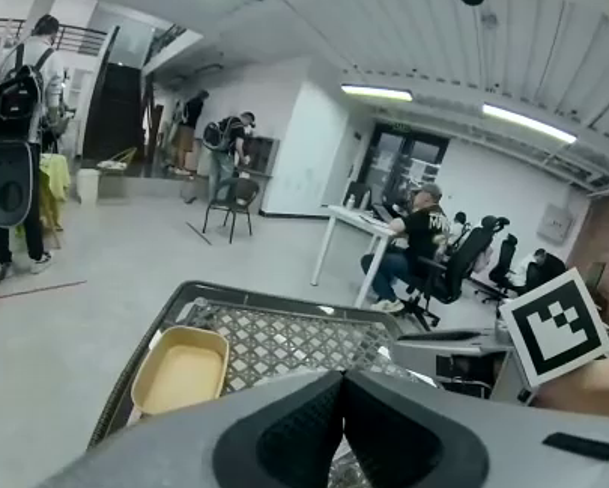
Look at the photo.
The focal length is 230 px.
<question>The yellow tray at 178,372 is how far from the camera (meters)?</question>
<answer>0.323 meters</answer>
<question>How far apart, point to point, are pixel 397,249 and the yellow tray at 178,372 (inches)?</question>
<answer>73.4 inches</answer>
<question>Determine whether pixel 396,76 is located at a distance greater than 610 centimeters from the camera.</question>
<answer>No</answer>
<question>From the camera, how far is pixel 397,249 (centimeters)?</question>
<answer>187.1 centimeters</answer>
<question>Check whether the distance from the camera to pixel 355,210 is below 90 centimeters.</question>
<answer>No</answer>
